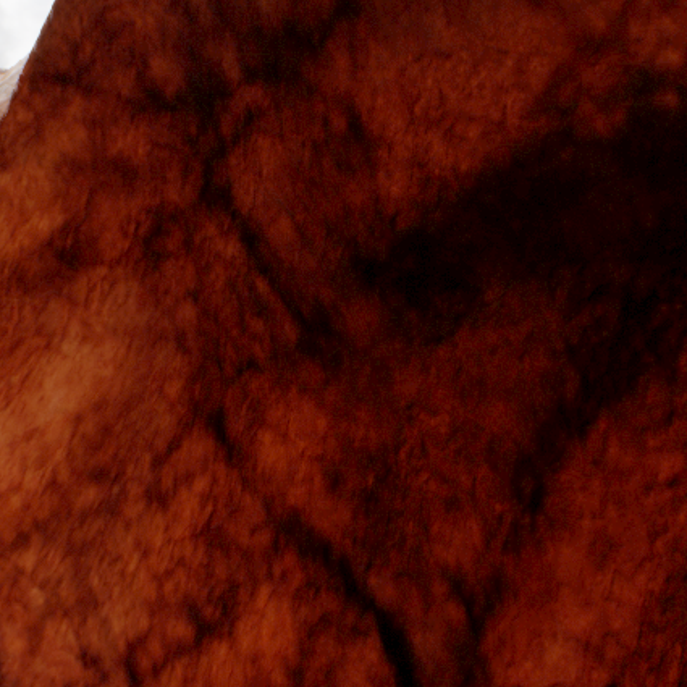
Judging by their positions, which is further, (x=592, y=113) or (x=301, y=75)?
(x=301, y=75)

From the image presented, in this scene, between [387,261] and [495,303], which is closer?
[495,303]

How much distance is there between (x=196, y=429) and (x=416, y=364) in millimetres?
1284

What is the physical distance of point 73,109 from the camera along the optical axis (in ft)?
9.27

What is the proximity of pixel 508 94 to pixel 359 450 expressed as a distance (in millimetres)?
1438

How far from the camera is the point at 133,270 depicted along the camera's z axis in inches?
118

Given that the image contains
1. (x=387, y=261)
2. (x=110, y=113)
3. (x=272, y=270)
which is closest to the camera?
(x=387, y=261)

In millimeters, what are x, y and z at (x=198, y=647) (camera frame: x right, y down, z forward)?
(-691, 1410, 2500)

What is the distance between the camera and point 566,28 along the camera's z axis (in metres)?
1.63

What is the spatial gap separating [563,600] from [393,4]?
82.9 inches

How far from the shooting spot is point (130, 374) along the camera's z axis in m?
3.06

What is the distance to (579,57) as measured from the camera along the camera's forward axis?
1640 mm

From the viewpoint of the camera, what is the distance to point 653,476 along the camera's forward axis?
5.47 ft

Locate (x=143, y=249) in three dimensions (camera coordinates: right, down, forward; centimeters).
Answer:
(-120, -57, 297)

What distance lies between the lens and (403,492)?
2060 millimetres

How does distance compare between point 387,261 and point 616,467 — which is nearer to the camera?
point 616,467

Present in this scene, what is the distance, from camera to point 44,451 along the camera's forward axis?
3.05 meters

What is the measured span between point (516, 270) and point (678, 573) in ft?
3.30

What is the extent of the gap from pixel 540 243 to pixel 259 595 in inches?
73.7

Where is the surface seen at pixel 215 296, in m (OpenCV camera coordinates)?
(-0.66, -0.25, 2.60)

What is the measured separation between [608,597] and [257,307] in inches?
65.9

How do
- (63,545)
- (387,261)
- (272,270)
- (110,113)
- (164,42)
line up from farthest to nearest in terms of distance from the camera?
(63,545)
(110,113)
(164,42)
(272,270)
(387,261)

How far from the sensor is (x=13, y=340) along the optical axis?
123 inches
